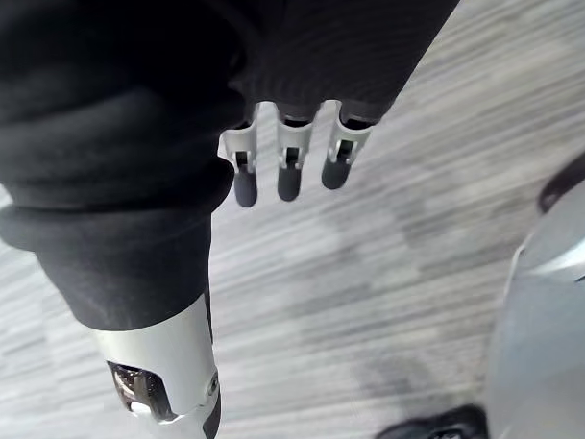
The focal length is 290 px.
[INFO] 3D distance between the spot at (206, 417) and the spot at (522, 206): 531 mm.
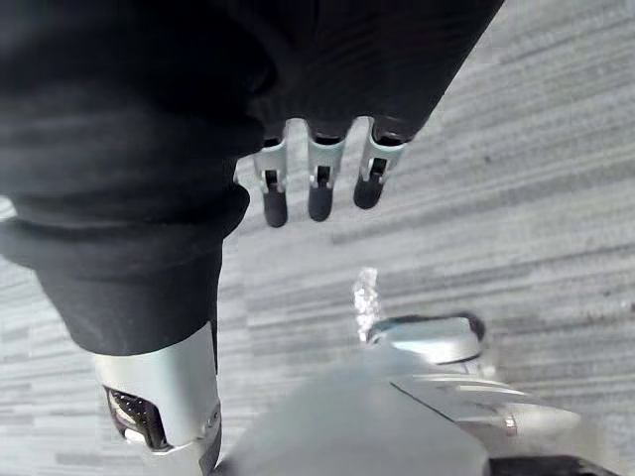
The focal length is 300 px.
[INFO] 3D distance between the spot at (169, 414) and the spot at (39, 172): 59 mm.
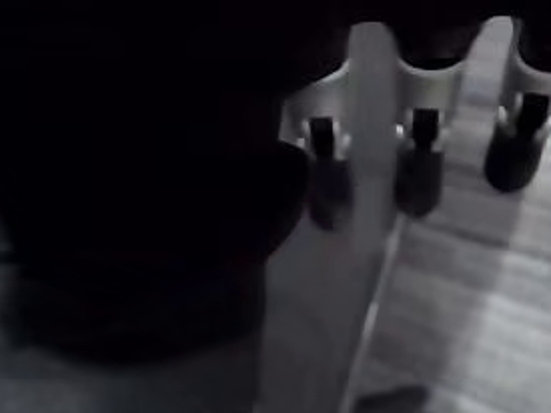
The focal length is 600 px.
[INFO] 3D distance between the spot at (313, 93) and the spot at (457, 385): 516 mm.
